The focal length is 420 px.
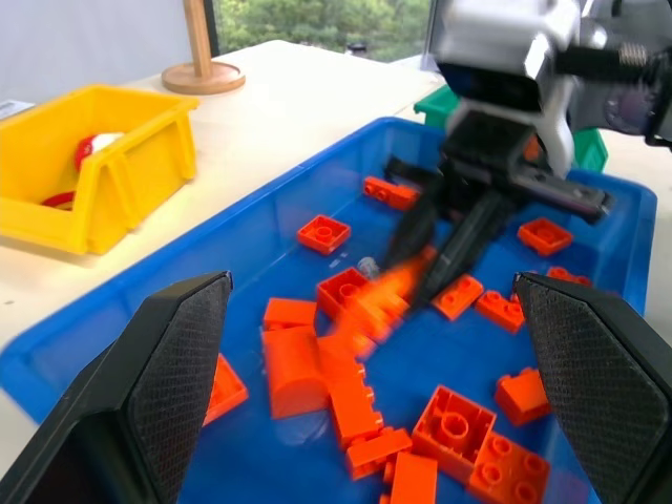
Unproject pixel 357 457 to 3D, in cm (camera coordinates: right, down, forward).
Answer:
(0.9, 9.0, 18.6)

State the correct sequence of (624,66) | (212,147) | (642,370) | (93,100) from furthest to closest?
(212,147), (93,100), (624,66), (642,370)

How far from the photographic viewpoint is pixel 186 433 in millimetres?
72

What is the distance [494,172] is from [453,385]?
119mm

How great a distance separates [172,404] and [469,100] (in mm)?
177

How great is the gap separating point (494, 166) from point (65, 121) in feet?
1.22

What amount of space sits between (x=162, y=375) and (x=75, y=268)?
28.9 centimetres

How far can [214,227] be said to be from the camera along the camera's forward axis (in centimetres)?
24.4

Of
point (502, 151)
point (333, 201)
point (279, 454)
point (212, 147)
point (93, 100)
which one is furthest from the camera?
point (212, 147)

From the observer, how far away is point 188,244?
232 mm

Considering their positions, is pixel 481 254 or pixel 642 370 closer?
pixel 642 370

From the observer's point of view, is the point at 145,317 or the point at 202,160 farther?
the point at 202,160

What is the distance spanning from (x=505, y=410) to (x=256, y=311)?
156 mm

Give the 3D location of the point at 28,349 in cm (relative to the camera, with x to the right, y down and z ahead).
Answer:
(-13.2, 3.9, 17.4)

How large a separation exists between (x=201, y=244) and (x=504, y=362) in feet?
0.62

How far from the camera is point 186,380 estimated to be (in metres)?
0.07

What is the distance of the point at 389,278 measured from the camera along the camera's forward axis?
18.6 cm

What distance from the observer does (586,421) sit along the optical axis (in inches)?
2.92

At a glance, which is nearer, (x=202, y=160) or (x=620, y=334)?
(x=620, y=334)

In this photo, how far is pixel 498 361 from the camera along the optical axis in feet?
0.79

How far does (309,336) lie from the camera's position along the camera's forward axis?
22.3cm

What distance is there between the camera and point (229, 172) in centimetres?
41.5

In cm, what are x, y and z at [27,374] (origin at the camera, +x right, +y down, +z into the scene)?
(-12.6, 4.7, 16.6)
